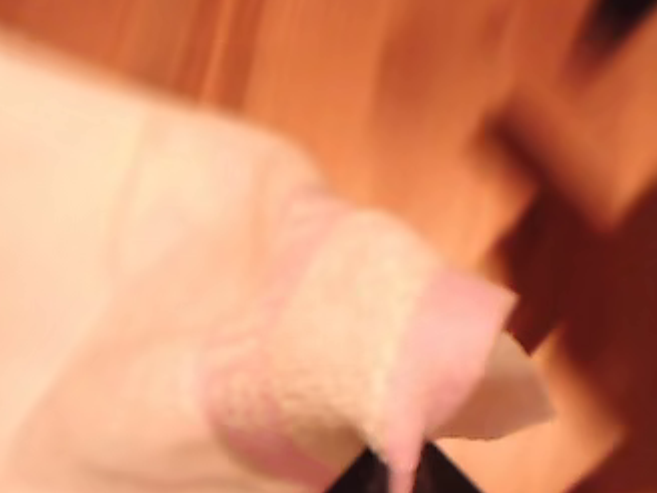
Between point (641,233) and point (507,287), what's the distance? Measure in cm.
Estimated: 5 centimetres.
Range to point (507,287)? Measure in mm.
About 309 millimetres.
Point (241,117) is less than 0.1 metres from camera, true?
Nope.
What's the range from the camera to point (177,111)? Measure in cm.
Somewhere near 34 centimetres.
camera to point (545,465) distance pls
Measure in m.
It's roughly 0.29 metres from the lens.
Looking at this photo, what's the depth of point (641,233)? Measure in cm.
Close to 31 centimetres.
